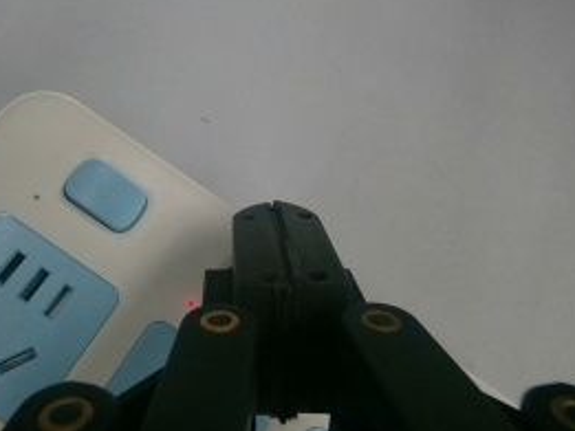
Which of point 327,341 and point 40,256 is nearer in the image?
point 327,341

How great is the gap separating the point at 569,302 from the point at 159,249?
14.2 cm

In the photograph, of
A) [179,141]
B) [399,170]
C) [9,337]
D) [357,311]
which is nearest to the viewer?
[357,311]

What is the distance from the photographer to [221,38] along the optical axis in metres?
0.160

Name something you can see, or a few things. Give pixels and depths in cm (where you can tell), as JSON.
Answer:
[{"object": "small red light", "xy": [190, 304]}, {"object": "blue switch", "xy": [104, 192], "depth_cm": 10.7}]

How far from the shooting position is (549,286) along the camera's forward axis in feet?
0.570

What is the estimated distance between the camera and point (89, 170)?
107mm

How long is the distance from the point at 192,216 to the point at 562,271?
0.134 m

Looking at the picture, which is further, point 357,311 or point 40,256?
point 40,256

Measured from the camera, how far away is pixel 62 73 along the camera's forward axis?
0.141 m

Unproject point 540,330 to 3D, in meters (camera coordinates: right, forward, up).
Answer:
(0.082, 0.168, -0.038)

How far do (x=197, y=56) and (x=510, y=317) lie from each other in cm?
13.4

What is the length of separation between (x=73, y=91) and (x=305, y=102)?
0.075 meters

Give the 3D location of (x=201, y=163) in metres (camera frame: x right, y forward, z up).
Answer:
(-0.027, 0.147, 0.016)

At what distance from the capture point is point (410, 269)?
0.160 meters

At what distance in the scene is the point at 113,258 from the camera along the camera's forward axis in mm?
105

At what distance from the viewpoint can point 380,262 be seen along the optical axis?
0.157 m

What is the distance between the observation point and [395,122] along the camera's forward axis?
0.172 metres
